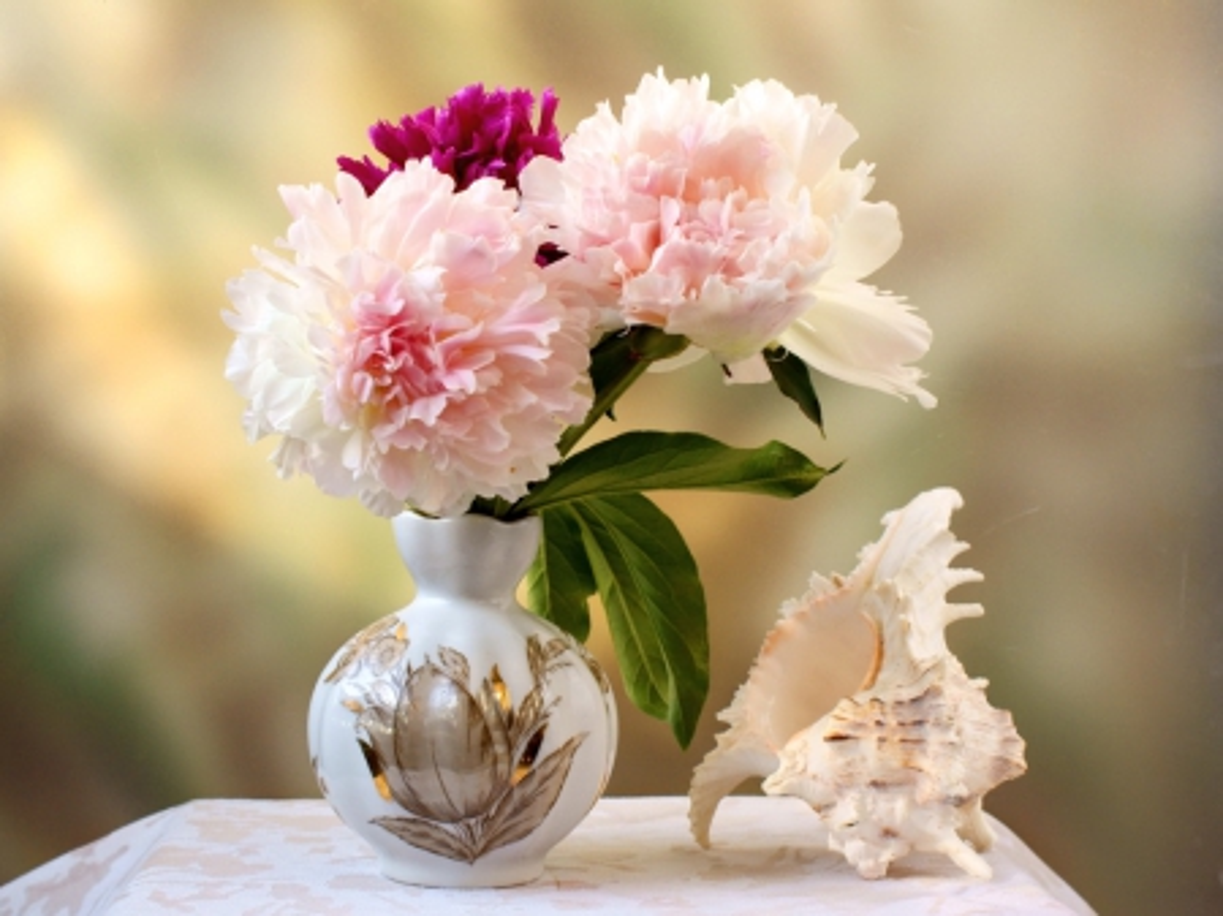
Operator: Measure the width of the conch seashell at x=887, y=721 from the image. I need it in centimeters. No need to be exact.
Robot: 11
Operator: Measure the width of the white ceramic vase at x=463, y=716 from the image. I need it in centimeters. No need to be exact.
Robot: 12
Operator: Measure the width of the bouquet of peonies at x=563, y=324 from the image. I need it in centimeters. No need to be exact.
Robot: 24
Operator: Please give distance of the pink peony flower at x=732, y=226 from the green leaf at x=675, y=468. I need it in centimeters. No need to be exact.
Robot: 13
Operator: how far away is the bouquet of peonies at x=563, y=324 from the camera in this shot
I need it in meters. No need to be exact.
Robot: 0.81
